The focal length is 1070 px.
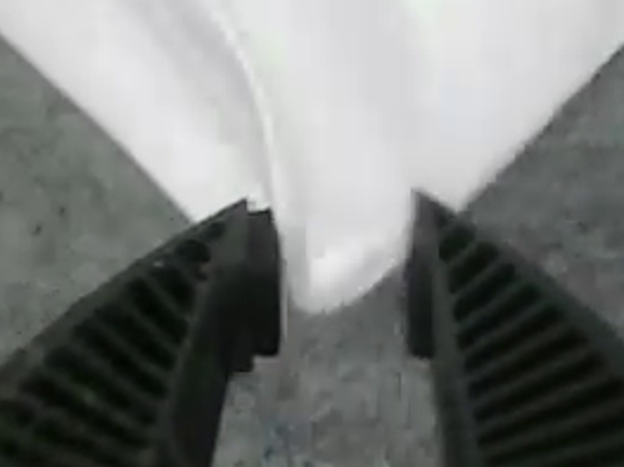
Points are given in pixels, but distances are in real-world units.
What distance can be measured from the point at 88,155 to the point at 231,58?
0.090ft

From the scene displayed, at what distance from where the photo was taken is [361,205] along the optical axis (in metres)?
0.152

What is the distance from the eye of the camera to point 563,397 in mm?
99

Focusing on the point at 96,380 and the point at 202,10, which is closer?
the point at 96,380

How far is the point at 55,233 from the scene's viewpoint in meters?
0.161

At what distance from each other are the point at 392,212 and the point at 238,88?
2.8 centimetres

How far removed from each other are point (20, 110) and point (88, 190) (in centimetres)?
1.5

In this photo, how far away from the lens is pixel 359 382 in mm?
172

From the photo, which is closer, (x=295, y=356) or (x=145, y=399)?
(x=145, y=399)

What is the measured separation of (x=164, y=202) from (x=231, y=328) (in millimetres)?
43

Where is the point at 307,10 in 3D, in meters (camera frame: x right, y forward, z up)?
(-0.001, 0.142, 0.030)

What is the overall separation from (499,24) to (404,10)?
1.3 cm

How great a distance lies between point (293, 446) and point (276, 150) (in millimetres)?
53

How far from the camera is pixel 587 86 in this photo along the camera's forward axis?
0.150m

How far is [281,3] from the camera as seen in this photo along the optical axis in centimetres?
14.1

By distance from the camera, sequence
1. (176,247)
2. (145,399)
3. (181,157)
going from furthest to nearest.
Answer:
(181,157) > (176,247) > (145,399)

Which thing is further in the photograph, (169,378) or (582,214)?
(582,214)

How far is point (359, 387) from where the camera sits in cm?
17.2

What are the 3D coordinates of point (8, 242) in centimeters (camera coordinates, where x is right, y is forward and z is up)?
(-4.5, 16.2, -0.1)

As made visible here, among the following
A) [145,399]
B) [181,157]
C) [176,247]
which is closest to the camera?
[145,399]

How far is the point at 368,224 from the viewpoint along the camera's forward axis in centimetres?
15.3

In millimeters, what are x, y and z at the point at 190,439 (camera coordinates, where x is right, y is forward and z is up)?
(-11, 107, -19)

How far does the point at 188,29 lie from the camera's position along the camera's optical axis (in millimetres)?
143
